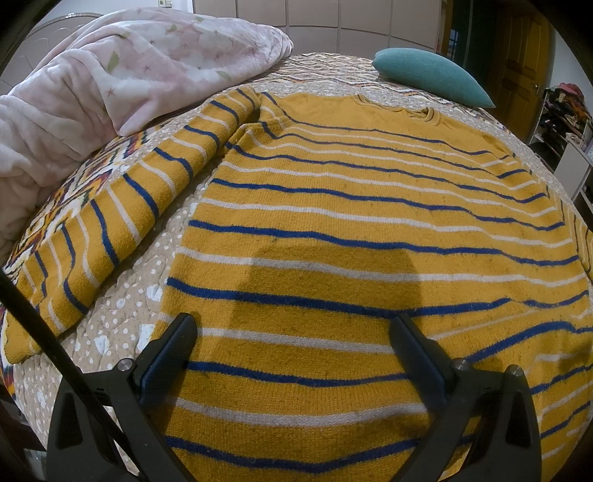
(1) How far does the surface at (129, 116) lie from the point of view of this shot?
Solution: around 28.3cm
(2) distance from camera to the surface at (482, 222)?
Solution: around 13.9cm
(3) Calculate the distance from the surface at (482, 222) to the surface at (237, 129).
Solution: around 24.4cm
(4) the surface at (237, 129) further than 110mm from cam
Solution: yes
